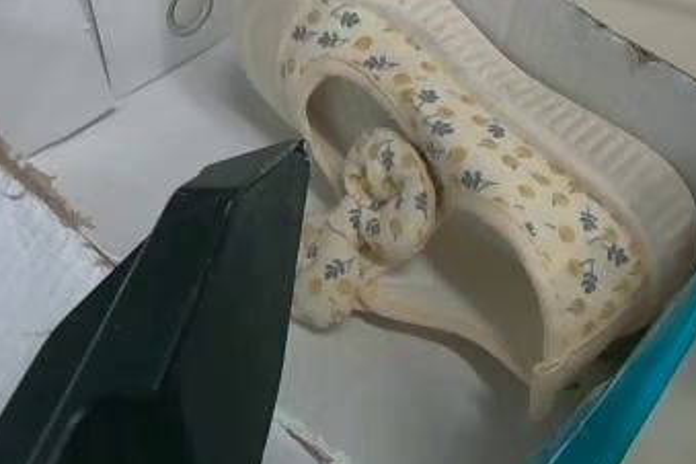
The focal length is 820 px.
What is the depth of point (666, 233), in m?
0.215
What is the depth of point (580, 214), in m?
0.212
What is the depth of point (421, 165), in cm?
22.5
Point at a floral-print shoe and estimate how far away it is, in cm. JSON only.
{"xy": [501, 220], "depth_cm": 20.6}
